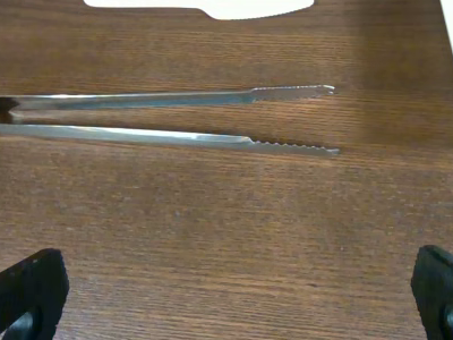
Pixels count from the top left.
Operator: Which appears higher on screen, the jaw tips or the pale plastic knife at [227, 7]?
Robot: The pale plastic knife at [227, 7] is higher in the picture.
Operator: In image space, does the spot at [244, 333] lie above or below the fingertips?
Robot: In the picture, the spot at [244, 333] is below the fingertips.
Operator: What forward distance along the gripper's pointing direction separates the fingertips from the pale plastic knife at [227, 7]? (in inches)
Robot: That'd be 8.3 inches.
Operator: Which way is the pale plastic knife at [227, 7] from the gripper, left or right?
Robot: Pretty sure it's left.
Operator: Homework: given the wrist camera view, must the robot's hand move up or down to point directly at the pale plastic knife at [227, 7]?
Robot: Up, toward the pale plastic knife at [227, 7].
